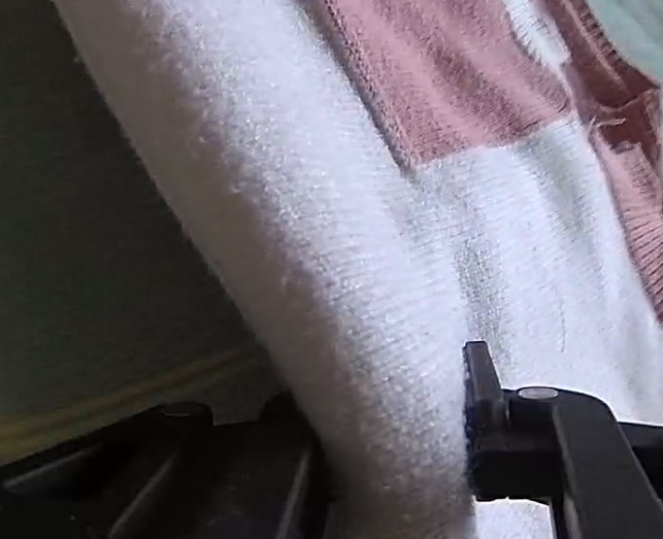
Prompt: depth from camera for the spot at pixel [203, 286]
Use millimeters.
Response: 195

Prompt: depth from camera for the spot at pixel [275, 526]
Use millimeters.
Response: 67

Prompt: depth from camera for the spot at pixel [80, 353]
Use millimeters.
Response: 175

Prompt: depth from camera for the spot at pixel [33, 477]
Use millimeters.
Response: 76

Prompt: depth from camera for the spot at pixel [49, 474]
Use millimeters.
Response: 78

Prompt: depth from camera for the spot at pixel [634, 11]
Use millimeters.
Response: 371

